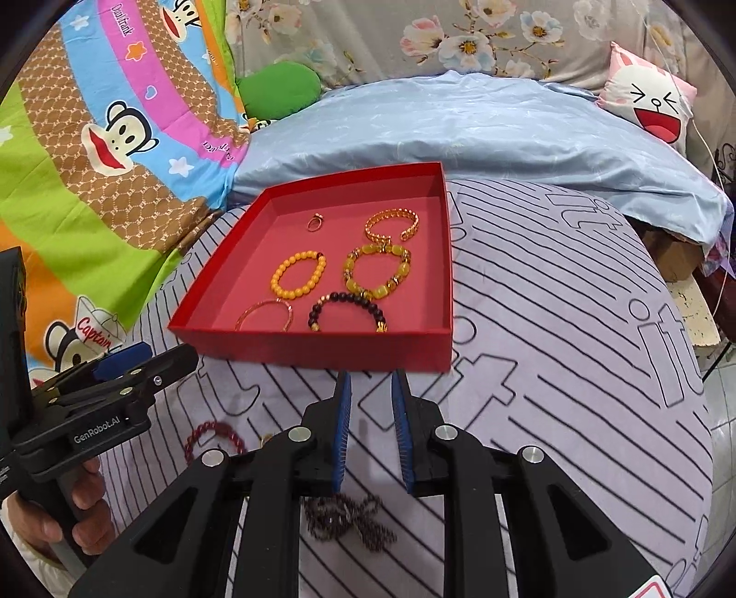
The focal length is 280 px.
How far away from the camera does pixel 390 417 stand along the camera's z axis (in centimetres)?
17.7

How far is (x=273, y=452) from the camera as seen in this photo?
0.069 m

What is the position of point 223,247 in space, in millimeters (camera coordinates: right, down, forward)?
(-164, -70, 286)

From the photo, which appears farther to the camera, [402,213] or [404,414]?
[402,213]

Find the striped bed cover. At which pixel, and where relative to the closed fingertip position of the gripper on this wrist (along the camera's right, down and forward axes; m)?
(575, 331), offset (0.156, -0.019, 0.048)

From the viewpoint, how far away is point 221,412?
0.205 meters

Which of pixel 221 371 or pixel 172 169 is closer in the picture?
pixel 221 371

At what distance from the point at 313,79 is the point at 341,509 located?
1.308m

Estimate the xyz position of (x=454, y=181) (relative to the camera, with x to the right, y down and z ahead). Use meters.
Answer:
(0.114, -0.172, 0.345)

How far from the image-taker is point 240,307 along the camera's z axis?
277 millimetres

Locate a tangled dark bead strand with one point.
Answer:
(349,515)

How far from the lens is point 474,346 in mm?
195

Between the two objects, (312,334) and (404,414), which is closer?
(404,414)

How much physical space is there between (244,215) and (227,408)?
0.231 m

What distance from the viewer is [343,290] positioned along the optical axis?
259 millimetres

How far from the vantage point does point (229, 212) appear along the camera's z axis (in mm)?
461

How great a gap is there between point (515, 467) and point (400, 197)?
0.331 meters

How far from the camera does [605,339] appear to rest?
164 mm

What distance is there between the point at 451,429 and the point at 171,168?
0.652m
